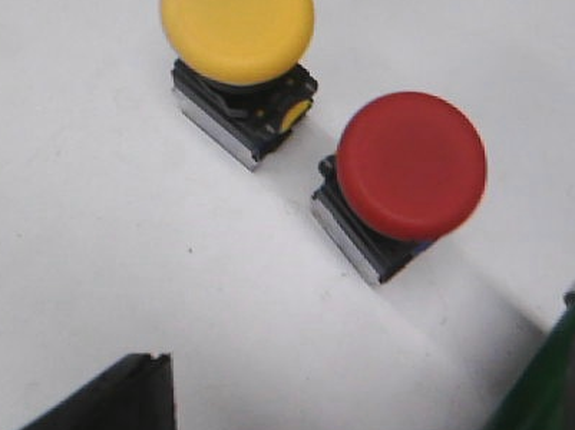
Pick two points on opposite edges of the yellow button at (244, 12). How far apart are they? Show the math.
Physical span ≈ 3.7 cm
Edges: (161, 12), (313, 12)
Apparent span = 313 - 161 = 152 px
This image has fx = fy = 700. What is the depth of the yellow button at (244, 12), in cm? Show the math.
Distance from the camera = focal length * physical span / apparent span = 700 * 3.7 / 152 = 17.0 cm
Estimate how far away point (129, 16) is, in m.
0.250
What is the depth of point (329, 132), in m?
0.253
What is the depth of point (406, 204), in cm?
17.3
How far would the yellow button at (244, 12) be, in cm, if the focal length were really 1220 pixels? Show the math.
Distance from the camera = focal length * physical span / apparent span = 1220 * 3.7 / 152 = 29.7 cm
